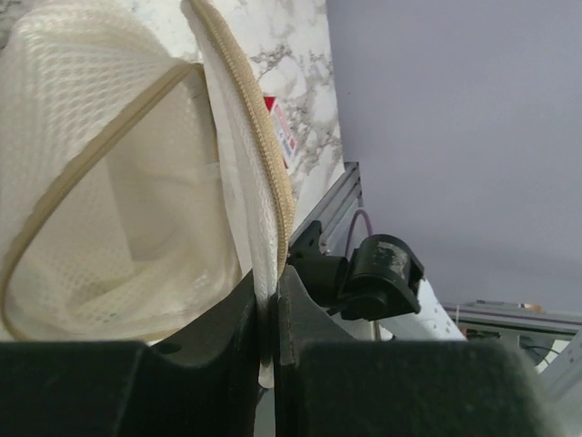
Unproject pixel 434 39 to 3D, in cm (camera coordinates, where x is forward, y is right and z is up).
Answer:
(58.5, 21.3, 26.5)

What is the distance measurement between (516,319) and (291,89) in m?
0.571

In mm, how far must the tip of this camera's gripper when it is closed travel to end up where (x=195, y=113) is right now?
106

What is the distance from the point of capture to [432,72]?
1.983ft

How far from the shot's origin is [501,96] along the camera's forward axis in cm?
58.3

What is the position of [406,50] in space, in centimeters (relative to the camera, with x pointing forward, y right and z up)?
(60.5, 17.8, 25.7)

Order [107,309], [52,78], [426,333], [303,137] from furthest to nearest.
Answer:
1. [303,137]
2. [426,333]
3. [107,309]
4. [52,78]

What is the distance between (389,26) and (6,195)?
1.906 feet

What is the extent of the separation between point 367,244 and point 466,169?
12.26 inches

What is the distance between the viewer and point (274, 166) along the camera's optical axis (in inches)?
4.19

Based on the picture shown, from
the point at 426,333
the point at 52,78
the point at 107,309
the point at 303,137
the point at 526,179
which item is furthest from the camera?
the point at 526,179

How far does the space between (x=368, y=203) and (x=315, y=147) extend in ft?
0.766

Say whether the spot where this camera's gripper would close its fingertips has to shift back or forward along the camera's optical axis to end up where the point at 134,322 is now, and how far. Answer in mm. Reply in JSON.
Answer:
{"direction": "forward", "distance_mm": 57}

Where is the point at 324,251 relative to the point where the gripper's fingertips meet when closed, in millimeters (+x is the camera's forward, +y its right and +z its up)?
(419, 56, -27)

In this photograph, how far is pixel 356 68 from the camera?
64.3cm

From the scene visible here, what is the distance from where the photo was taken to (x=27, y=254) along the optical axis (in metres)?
0.182

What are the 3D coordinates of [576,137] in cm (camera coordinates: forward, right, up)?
(56.8, 41.3, 11.6)

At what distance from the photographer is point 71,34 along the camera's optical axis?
0.189m

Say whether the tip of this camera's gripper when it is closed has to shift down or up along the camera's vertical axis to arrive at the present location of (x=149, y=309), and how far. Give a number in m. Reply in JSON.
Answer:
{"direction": "down", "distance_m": 0.029}

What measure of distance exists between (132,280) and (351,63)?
549 mm

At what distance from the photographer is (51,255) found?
189mm

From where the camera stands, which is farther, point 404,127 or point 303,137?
point 404,127

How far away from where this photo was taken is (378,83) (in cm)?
64.1

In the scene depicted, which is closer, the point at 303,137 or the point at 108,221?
the point at 108,221

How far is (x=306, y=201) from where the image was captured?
0.530 metres

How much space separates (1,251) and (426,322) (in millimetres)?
387

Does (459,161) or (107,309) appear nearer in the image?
(107,309)
